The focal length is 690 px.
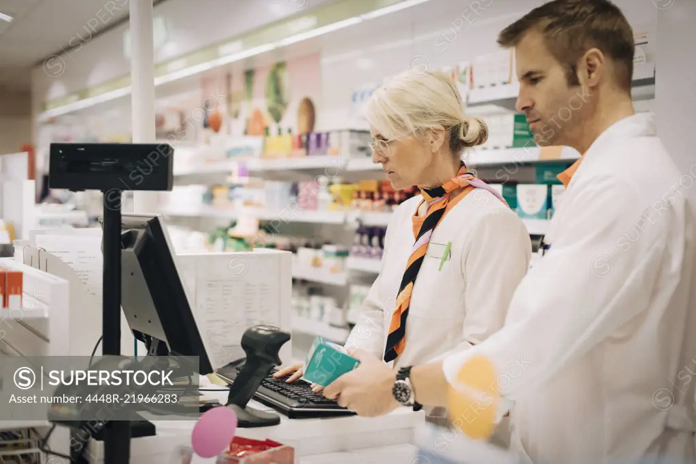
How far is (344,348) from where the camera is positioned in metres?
2.09

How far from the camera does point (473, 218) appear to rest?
6.43 feet

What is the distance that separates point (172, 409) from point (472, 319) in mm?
828

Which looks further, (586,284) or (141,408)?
(141,408)

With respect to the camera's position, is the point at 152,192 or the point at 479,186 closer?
the point at 479,186

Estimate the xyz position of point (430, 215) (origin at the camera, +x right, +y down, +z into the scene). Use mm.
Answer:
(251, -51, 2104)

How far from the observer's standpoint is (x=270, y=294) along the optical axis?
257 cm

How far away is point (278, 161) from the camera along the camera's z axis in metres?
5.72

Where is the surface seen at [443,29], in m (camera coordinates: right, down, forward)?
(0.66, -1.40, 4.77)

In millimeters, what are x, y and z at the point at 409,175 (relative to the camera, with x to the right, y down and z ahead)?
(192, -176, 2139)

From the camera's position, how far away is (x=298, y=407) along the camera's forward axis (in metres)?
1.76

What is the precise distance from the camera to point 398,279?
222cm

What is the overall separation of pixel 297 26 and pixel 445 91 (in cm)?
325

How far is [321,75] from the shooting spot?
6.14m

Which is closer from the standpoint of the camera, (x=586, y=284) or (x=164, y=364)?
(x=586, y=284)

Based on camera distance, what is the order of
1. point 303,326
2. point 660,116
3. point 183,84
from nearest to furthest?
point 660,116, point 303,326, point 183,84

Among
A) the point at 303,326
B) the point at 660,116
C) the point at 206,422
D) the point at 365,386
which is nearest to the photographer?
the point at 206,422

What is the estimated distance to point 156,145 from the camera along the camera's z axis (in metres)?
1.28

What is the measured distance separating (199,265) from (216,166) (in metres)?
4.45

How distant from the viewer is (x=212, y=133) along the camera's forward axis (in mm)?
8312

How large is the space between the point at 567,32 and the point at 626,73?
0.54 ft

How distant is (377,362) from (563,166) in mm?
2292

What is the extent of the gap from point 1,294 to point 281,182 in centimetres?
412
